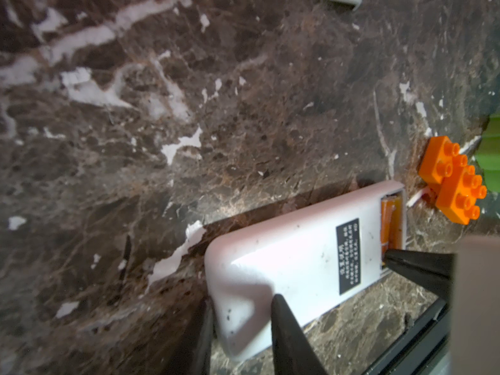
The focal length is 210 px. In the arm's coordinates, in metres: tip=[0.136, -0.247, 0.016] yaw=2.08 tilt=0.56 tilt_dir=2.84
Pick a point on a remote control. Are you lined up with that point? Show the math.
Remote control: pixel (288, 264)
Where the gripper would land: (238, 308)
Offset right in the picture ~ 0.023 m
Offset up in the picture ~ 0.016 m
Picture right, in the arm's axes = (cos(yaw), sin(yaw)) = (cos(2.08), sin(2.08)) = (-0.487, 0.873)
Picture up, in the arm's axes = (-sin(yaw), cos(yaw)) = (-0.873, -0.487)
Move = offset right * picture right + offset up * picture up = 0.023 * (-0.487, 0.873) + 0.016 * (-0.873, -0.487) = (-0.025, 0.012) m
New position = tip + move = (0.136, -0.247) + (-0.025, 0.012) = (0.111, -0.235) m
Length of the move = sqrt((-0.025)**2 + 0.012**2) = 0.028 m
Lined up (within 0.02 m)? 0.028 >= 0.02, so no
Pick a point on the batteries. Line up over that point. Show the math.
Batteries: pixel (391, 224)
Where the gripper would land: (238, 308)
Offset right in the picture ~ 0.097 m
Offset up in the picture ~ 0.025 m
Picture right, in the arm's axes = (cos(yaw), sin(yaw)) = (cos(2.08), sin(2.08)) = (-0.487, 0.873)
Picture up, in the arm's axes = (-sin(yaw), cos(yaw)) = (-0.873, -0.487)
Move = offset right * picture right + offset up * picture up = 0.097 * (-0.487, 0.873) + 0.025 * (-0.873, -0.487) = (-0.069, 0.073) m
New position = tip + move = (0.136, -0.247) + (-0.069, 0.073) = (0.067, -0.174) m
Length of the move = sqrt((-0.069)**2 + 0.073**2) = 0.100 m
Lined up already (within 0.02 m)? 0.100 >= 0.02, so no
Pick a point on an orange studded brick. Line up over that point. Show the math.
Orange studded brick: pixel (450, 181)
Where the gripper would land: (238, 308)
Offset right in the picture ~ 0.171 m
Offset up in the picture ~ 0.046 m
Picture right, in the arm's axes = (cos(yaw), sin(yaw)) = (cos(2.08), sin(2.08)) = (-0.487, 0.873)
Picture up, in the arm's axes = (-sin(yaw), cos(yaw)) = (-0.873, -0.487)
Move = offset right * picture right + offset up * picture up = 0.171 * (-0.487, 0.873) + 0.046 * (-0.873, -0.487) = (-0.123, 0.127) m
New position = tip + move = (0.136, -0.247) + (-0.123, 0.127) = (0.013, -0.120) m
Length of the move = sqrt((-0.123)**2 + 0.127**2) = 0.177 m
Lined up already (within 0.02 m)? 0.177 >= 0.02, so no
